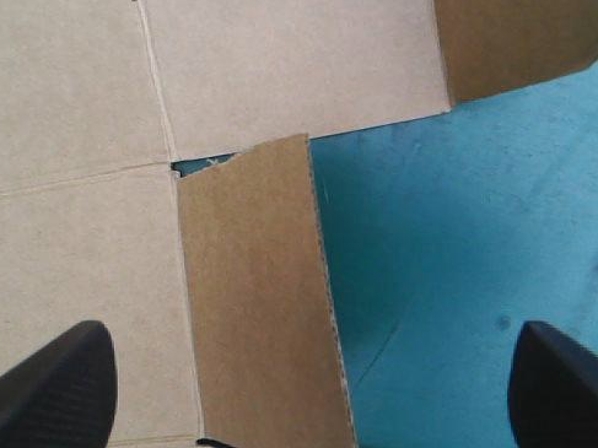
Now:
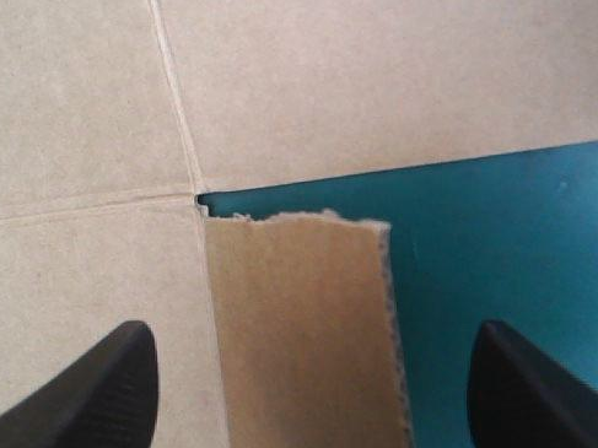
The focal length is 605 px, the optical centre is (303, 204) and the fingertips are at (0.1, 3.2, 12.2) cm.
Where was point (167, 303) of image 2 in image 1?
[146, 244]
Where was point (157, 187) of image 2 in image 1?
[141, 158]
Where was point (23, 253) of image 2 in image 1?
[27, 216]
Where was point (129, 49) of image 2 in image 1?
[125, 60]
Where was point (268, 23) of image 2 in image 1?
[226, 43]
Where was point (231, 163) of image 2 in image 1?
[198, 139]
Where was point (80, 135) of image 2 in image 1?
[82, 123]
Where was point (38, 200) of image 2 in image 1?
[42, 174]
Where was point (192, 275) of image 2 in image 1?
[166, 222]
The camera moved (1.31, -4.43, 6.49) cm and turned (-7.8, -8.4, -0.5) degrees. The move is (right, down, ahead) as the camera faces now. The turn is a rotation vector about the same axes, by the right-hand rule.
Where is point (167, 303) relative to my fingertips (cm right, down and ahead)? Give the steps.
In image 1: (146, 244)
Lens distortion: small
With the camera's turn undone = (146, 244) rotated by (7.8, 8.4, 0.5) degrees = (238, 160)
Parallax in y = 160 - 303 = -143 px
Pixels from centre = 160 - 204 = -44 px
Depth = (focal length × move down - pixels from centre × move ahead) / parallax = (605 × (-4.43) - (-44) × 6.49) / (-143) = (-2680.15 - (-285.56)) / (-143) = -2394.59 / (-143) = 16.7 cm
Right of the camera = (x - centre x) × depth / focal length = (167 - 303) × 16.7 / 605 = -3.8 cm
Down from the camera = (y - centre y) × depth / focal length = (303 - 204) × 16.7 / 605 = 2.7 cm
From the fingertips = (right, down, depth) - fingertips = (-3.8, 2.7, 16.7) - (0.1, 3.2, 12.2) = (-3.9, -0.5, 4.5) cm
Between the fingers? no
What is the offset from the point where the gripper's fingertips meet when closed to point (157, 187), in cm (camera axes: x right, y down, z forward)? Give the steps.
In image 1: (141, 158)
Lens distortion: small
With the camera's turn undone = (141, 158) rotated by (7.8, 8.4, 0.5) degrees = (232, 75)
Parallax in y = 75 - 187 = -112 px
Pixels from centre = 75 - 204 = -129 px
Depth = (focal length × move down - pixels from centre × move ahead) / parallax = (605 × (-4.43) - (-129) × 6.49) / (-112) = (-2680.15 - (-837.21)) / (-112) = -1842.94 / (-112) = 16.5 cm
Right of the camera = (x - centre x) × depth / focal length = (157 - 303) × 16.5 / 605 = -4.0 cm
Down from the camera = (y - centre y) × depth / focal length = (187 - 204) × 16.5 / 605 = -0.5 cm
From the fingertips = (right, down, depth) - fingertips = (-4.0, -0.5, 16.5) - (0.1, 3.2, 12.2) = (-4.1, -3.7, 4.3) cm
Between the fingers? no
